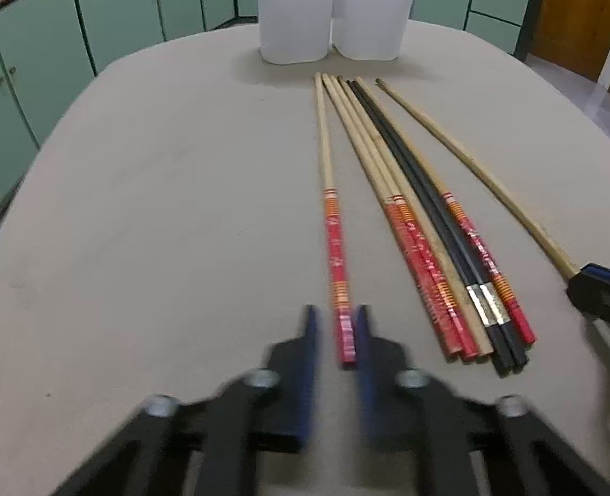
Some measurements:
The z-distance from the camera to the spot at pixel <515, 131> is 203 mm.
From where the picture was taken, the spot at pixel <318, 309> is about 126 mm away.
Measured from the camera, the spot at pixel <421, 433> is 63 mm away.
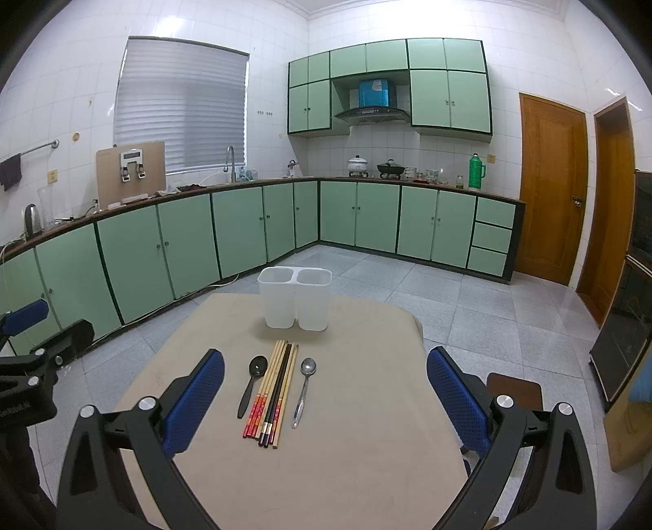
The z-distance from the camera to the spot at pixel <344, 333> is 523 mm.
From where the picture was taken, the spot at pixel <331, 71> is about 2064 mm away.
Measured from the camera, the spot at pixel <509, 156> is 1818 mm away.
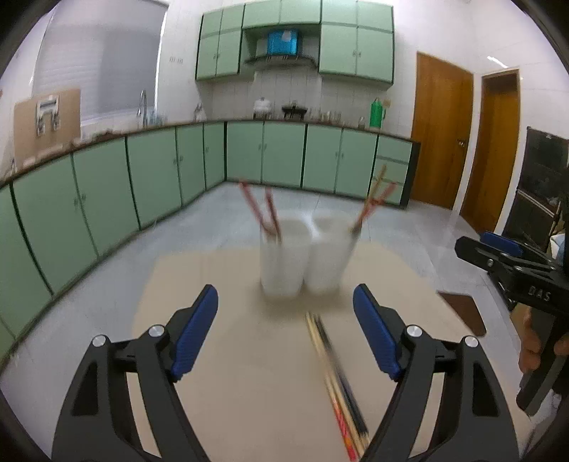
The z-distance from the camera to the spot at pixel <461, 169> is 2096 mm.
From where the picture was taken, the spot at pixel <175, 203> is about 1677 mm away.
Measured from the camera, the spot at pixel <167, 237> is 1375 mm away.
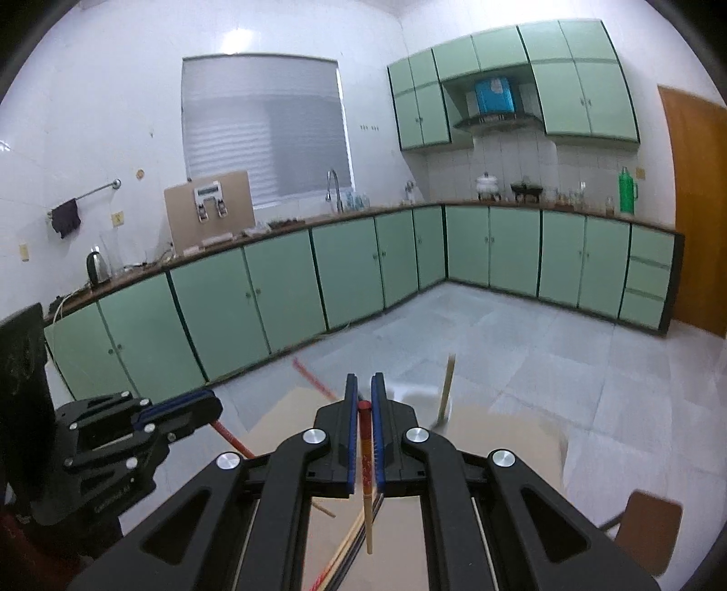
The z-distance from the camera to the spot at pixel <379, 81> is 2139 mm.
From where the picture was taken, the spot at pixel <236, 227> is about 1493 mm away.
Measured from the camera, the spot at pixel <228, 237> is 1452 mm away.
